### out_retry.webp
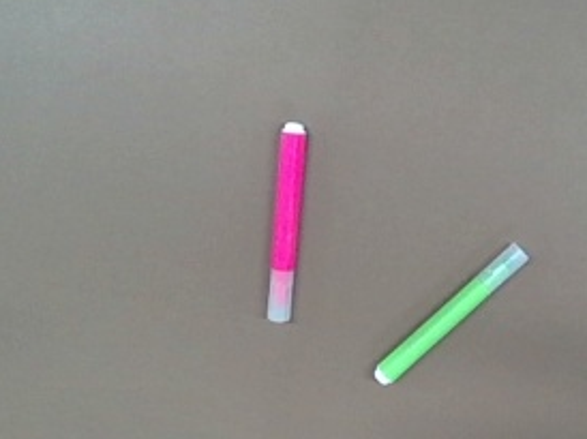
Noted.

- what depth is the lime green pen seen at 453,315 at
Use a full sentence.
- The lime green pen seen at 453,315 has a depth from the camera of 54.8 centimeters.
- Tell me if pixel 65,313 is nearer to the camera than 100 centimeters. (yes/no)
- yes
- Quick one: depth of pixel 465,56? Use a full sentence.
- The picture puts pixel 465,56 at a depth of 53.7 centimeters.
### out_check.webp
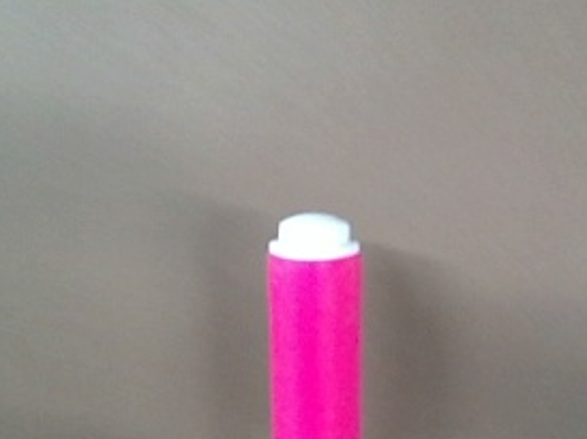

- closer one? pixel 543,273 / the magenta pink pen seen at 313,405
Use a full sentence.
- Checking pixel 543,273 against the magenta pink pen seen at 313,405, the one with less depth is the magenta pink pen seen at 313,405.
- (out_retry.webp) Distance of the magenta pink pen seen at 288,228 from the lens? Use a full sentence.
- Measured from the camera, the magenta pink pen seen at 288,228 is 54.9 centimeters away.
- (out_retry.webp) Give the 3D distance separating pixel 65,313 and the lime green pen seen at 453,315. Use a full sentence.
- A string stretched from pixel 65,313 to the lime green pen seen at 453,315 would measure 26.5 centimeters.
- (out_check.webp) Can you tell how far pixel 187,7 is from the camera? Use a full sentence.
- By my estimate, pixel 187,7 is 17.5 centimeters from the camera.
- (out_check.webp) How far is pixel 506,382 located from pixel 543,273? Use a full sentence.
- In the real scene, pixel 506,382 and pixel 543,273 are separated by 2.4 centimeters, point to point.
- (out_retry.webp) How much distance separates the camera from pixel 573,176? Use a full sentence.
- Pixel 573,176 is at a depth of 54.1 centimeters.
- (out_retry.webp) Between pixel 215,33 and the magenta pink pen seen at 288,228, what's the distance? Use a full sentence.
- The Euclidean distance from pixel 215,33 to the magenta pink pen seen at 288,228 measures 13.4 centimeters.
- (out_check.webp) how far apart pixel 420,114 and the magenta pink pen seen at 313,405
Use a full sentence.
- Between pixel 420,114 and the magenta pink pen seen at 313,405, the distance is 6.6 centimeters.
